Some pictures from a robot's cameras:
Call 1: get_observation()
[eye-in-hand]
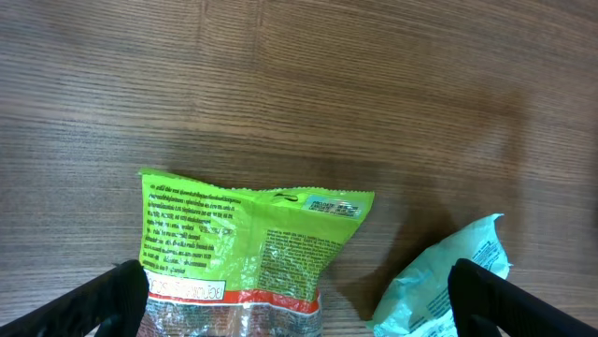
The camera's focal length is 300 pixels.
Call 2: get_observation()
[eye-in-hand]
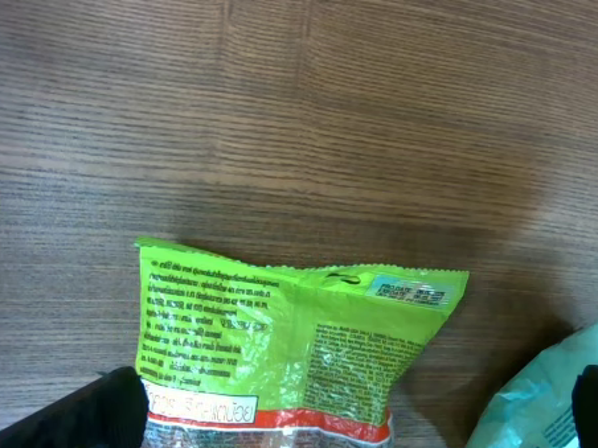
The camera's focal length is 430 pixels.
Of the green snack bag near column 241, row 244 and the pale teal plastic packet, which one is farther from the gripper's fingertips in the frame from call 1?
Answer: pale teal plastic packet
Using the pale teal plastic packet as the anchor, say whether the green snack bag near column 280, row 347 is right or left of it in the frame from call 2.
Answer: left
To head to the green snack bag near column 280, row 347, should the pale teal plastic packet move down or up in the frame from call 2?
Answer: up
